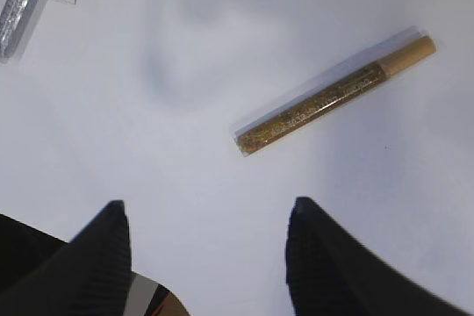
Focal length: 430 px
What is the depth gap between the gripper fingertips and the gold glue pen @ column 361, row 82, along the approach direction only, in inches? 5.6 in
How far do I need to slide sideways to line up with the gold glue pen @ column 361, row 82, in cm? Right: 9.6 cm
